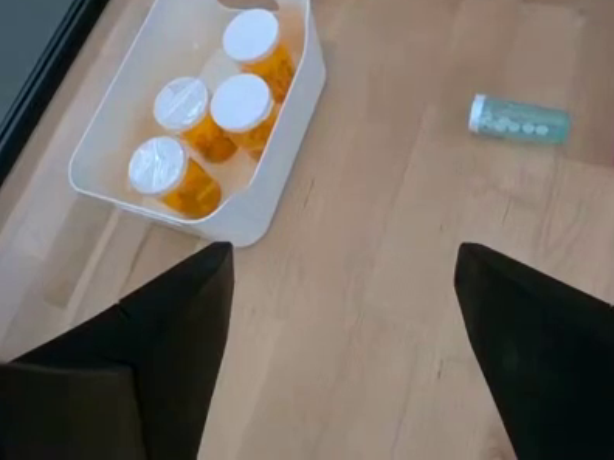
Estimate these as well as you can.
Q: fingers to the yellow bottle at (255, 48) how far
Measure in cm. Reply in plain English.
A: Roughly 29.8 cm.
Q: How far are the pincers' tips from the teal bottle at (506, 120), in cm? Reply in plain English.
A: That's about 29.0 cm.
